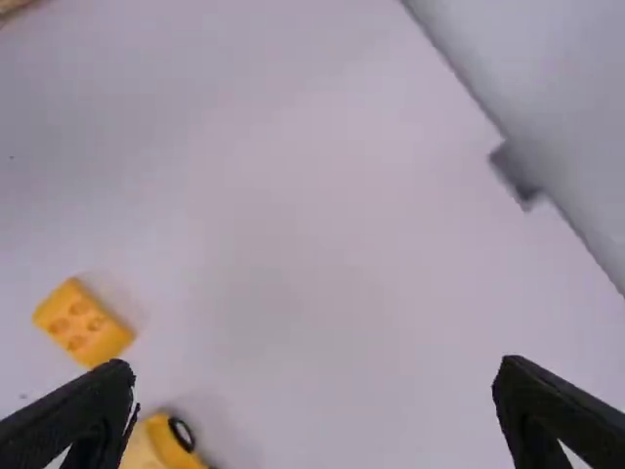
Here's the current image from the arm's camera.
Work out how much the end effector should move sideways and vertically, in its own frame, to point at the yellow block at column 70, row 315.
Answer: 161 millimetres left, 81 millimetres down
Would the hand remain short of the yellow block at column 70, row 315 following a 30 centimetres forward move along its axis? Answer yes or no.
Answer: no
